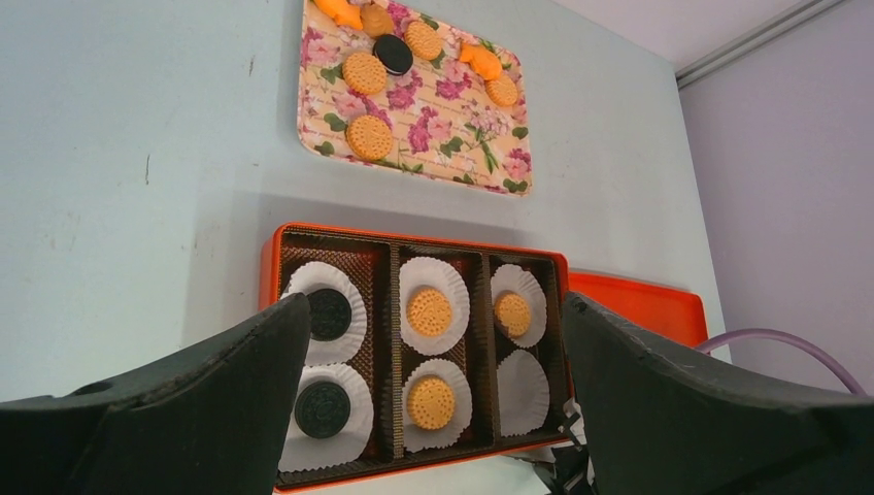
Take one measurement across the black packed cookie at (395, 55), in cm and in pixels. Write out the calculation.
Real size ≈ 4.8 cm
Edge pixels: (379, 36), (407, 70)
Size in pixels = √((407 − 379)² + (70 − 36)²) = 44 px
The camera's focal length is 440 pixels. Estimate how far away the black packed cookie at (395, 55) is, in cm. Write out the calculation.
Depth = focal length × real size ÷ size in pixels = 440 × 4.8 ÷ 44 = 48.0 cm
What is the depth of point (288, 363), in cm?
12.6
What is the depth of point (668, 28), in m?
0.790
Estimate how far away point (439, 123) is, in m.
0.523
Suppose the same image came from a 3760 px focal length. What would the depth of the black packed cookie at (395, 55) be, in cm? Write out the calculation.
Depth = focal length × real size ÷ size in pixels = 3760 × 4.8 ÷ 44 = 410.2 cm
